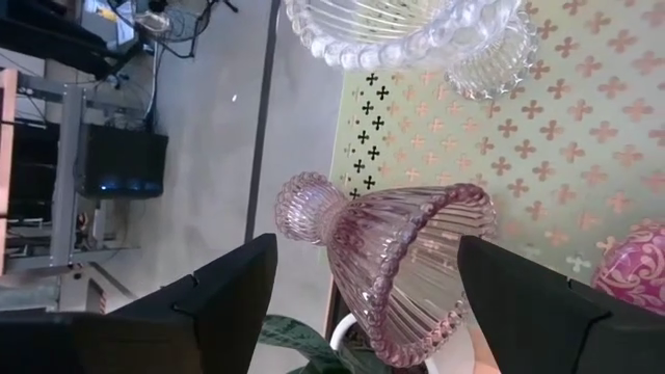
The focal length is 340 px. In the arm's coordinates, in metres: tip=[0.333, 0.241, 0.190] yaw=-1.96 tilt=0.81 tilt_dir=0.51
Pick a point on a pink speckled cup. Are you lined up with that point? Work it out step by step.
Pink speckled cup: pixel (643, 272)
Where the gripper would land if lowered vertically: (442, 243)
Error right in the image ~ 0.068 m
Error up in the image ~ -0.006 m
Image right, in the arm's axes = (cos(yaw), sin(yaw)) = (cos(-1.96), sin(-1.96)) = (-0.379, -0.925)
Image up, in the arm's axes = (-sin(yaw), cos(yaw)) = (0.925, -0.379)
Move = error right * image right + error up * image up = 0.068 * (-0.379, -0.925) + (-0.006) * (0.925, -0.379) = (-0.031, -0.061) m
Goal = tip + move = (0.333, 0.241) + (-0.031, -0.061) = (0.302, 0.180) m
Distance to move = sqrt((-0.031)**2 + (-0.061)**2) = 0.068 m
Lined up (within 0.02 m)? 0.068 >= 0.02, so no
